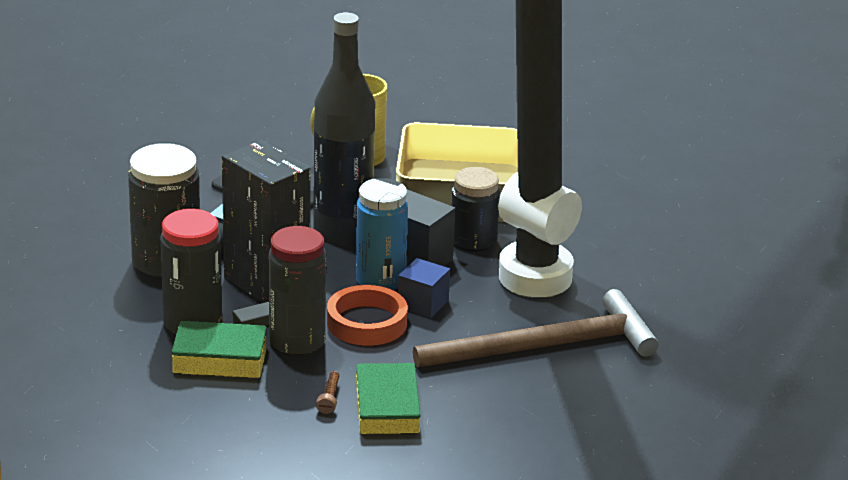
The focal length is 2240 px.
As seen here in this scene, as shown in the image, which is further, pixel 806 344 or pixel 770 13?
pixel 770 13

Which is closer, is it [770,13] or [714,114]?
[714,114]

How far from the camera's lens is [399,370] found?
2.566 m

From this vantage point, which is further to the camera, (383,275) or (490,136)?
(490,136)

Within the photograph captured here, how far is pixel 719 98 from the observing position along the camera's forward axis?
3.232 meters

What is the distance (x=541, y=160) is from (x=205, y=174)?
542 mm

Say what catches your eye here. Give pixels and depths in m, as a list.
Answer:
- hammer (546, 336): 2.648 m
- bolt (328, 398): 2.522 m

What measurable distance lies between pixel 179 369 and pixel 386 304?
0.917ft

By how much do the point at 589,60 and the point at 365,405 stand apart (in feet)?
3.234

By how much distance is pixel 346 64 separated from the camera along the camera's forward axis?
274.2 cm

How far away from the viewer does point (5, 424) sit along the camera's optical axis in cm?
249.8

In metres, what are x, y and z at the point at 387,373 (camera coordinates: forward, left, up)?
(2.560, 0.042, -0.152)

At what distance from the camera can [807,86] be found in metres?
3.273

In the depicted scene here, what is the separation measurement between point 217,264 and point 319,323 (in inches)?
5.44

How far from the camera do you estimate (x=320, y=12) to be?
11.279 ft

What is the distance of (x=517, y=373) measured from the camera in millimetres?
2616

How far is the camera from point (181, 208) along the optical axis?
8.928 feet

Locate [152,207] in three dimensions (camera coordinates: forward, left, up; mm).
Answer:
(2713, 329, 39)
